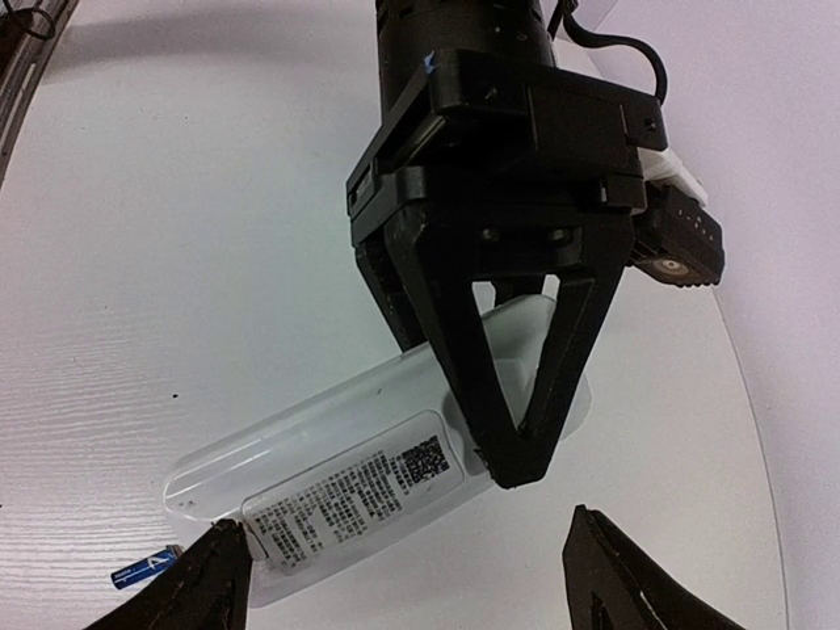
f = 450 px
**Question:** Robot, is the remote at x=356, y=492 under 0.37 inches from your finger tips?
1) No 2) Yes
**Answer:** 1

